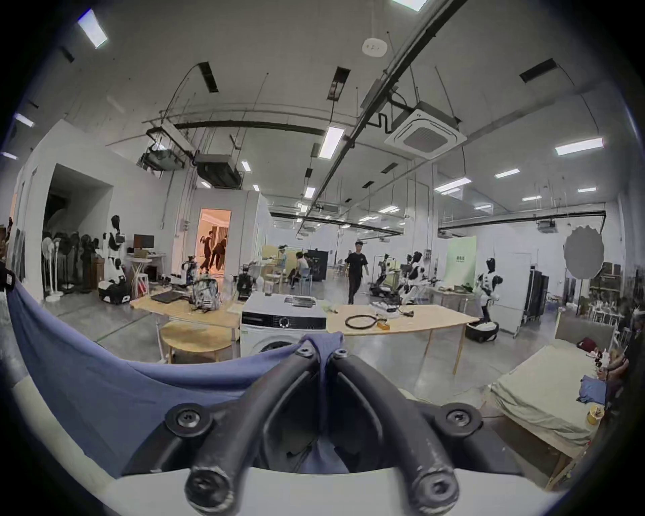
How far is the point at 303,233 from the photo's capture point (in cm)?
832.5

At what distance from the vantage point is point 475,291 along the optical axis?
2.972m

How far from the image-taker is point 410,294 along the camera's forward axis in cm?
394.9

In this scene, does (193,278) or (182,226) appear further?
(182,226)

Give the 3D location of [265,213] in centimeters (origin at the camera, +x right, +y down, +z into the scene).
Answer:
(-234.4, -186.9, 757.3)

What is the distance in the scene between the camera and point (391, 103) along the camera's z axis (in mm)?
1972

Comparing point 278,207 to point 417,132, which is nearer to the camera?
point 417,132

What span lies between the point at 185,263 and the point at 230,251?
291.2 centimetres

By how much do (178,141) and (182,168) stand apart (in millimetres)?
1815

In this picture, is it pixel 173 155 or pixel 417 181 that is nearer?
pixel 173 155

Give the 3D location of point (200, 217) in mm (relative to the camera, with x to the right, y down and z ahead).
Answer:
(-4080, -1353, 5493)

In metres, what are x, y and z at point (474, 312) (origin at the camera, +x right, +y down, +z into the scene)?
(3.187, 1.144, 3.058)

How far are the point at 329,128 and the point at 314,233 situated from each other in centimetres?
574.4

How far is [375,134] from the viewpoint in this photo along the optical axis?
16.275 feet

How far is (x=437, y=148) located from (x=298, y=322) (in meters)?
3.381

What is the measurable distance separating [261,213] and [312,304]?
5886 millimetres

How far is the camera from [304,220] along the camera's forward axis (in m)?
8.295

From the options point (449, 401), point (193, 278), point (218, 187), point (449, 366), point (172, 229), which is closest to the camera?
point (449, 401)

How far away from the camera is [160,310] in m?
1.063

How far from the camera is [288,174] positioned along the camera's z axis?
8700mm

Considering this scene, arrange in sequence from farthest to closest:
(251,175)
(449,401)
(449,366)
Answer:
(251,175), (449,366), (449,401)

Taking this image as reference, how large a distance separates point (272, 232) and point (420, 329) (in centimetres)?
780.7

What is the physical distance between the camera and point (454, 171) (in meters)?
5.787
